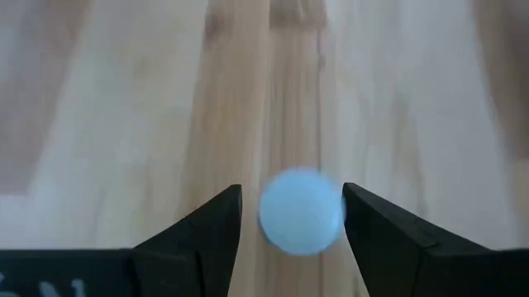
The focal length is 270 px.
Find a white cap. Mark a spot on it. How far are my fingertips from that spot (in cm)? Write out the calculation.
Where the fingertips would meet: at (293, 195), depth ≈ 10.9 cm
White cap: at (301, 212), depth ≈ 8.1 cm
Ahead = object depth − fingertip depth = 8.1 − 10.9 = -2.8 cm
Right of the fingertips ≈ 0.0 cm
Down from the fingertips ≈ 0.0 cm
Distance = √(ahead² + right² + down²) = √((-2.8)² + 0.0² + 0.0²) = 2.8 cm
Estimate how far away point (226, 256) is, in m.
0.082
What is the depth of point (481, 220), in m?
0.135
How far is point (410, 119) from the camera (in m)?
0.153
